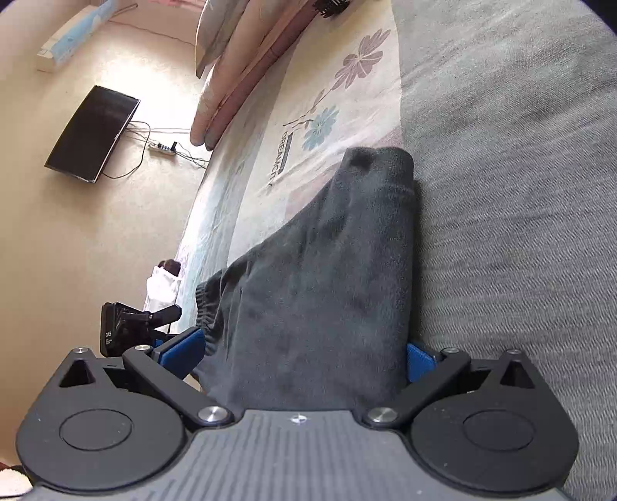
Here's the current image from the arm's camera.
Distance to the dark screen at 93,133 exceeds distance to the waistband at 206,308 by how much? Answer: How much farther the dark screen at 93,133 is than the waistband at 206,308 from the camera: 1003 millimetres.
how far away is point 404,88 from the camera in this shot Answer: Point 404,88 is at a depth of 198 millimetres.
How far does point 302,222 lie from the point of view of this shot? Answer: Along the camera's viewing axis, point 302,222 is 227 millimetres out.
Give the range difference of point 435,130 relative to point 523,189. Answer: In this image, point 435,130 is behind point 523,189 by roughly 57 millimetres.
